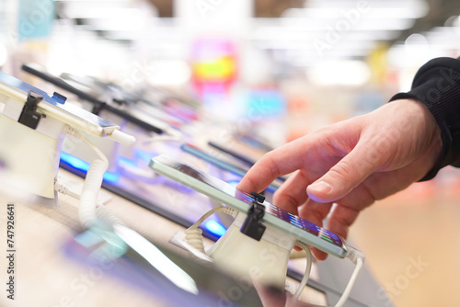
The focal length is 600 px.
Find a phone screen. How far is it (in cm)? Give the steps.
Pixel: (248, 198)
Edge pixels: (155, 158), (342, 243)
Size in pixels = √((342 − 155)² + (243 − 158)²) = 205 px
True size ≈ 14.4 cm
Distance = focal length × true size / size in pixels = 600 × 14.4 / 205 = 42.1 cm
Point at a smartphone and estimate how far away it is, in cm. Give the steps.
Pixel: (245, 205)
Edge pixels: (153, 159), (346, 251)
Size in pixels = √((346 − 153)² + (251 − 159)²) = 214 px
True size ≈ 14.1 cm
Distance = focal length × true size / size in pixels = 600 × 14.1 / 214 = 39.5 cm
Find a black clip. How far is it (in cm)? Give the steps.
Pixel: (254, 221)
Edge pixels: (251, 237), (258, 194)
Size in pixels = √((258 − 251)² + (237 − 194)²) = 44 px
True size ≈ 2.9 cm
Distance = focal length × true size / size in pixels = 600 × 2.9 / 44 = 39.5 cm
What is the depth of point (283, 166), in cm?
53.7
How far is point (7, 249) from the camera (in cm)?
37.3
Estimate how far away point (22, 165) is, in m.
0.42
